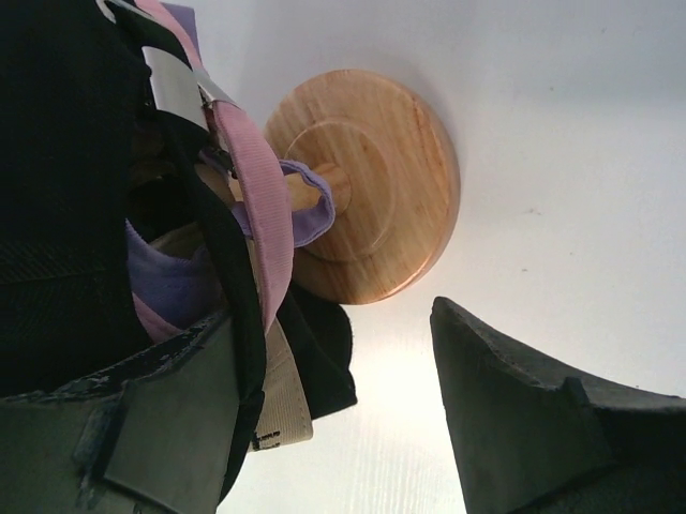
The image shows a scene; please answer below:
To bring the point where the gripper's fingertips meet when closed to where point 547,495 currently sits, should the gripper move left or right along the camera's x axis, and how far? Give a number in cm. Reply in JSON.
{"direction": "right", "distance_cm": 3.6}

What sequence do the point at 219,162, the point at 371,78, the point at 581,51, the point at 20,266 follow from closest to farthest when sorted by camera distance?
the point at 20,266 < the point at 219,162 < the point at 581,51 < the point at 371,78

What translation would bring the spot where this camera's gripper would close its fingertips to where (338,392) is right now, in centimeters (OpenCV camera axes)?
(-0.2, 4.2, 3.2)

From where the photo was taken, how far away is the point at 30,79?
10.4cm

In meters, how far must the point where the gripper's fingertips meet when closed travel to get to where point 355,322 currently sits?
0.166

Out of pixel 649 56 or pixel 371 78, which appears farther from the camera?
pixel 371 78

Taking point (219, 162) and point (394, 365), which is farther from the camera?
point (394, 365)

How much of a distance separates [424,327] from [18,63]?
244mm

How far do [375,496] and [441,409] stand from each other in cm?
10.5

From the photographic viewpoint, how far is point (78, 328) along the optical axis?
0.104 metres

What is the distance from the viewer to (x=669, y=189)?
0.656 ft

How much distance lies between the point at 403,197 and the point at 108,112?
17.1 cm

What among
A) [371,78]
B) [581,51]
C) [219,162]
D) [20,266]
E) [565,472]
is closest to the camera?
[565,472]

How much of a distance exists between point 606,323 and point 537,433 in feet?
0.621

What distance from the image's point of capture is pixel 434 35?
0.247 m

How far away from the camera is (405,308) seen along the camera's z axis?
0.288 metres

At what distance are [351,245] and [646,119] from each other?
0.172 m

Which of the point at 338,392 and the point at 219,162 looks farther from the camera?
the point at 338,392

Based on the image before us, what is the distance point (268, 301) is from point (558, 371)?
0.084 metres

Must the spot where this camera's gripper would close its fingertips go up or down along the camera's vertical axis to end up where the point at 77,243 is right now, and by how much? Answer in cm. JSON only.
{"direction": "up", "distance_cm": 2.0}

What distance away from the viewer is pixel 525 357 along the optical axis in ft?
0.301

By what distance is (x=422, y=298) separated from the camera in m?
0.280

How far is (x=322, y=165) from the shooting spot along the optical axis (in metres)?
0.271

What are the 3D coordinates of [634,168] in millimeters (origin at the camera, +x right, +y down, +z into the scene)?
(143, -44, 206)

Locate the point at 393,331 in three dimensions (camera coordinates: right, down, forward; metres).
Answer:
(0.034, 0.053, 0.296)

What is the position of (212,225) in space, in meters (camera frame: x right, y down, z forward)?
(-0.038, -0.009, 0.119)

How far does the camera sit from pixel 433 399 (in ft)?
0.946
